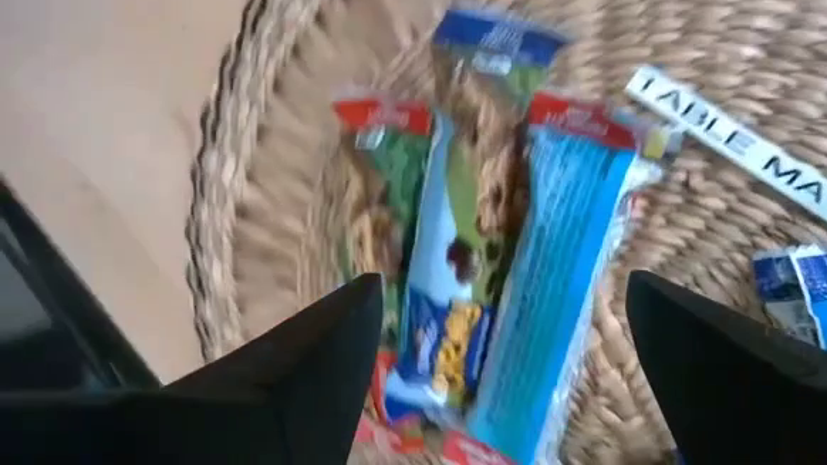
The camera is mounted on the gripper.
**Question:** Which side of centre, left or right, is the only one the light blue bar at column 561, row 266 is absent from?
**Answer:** Left.

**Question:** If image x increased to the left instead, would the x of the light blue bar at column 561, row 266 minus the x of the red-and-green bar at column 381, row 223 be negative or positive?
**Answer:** Negative.

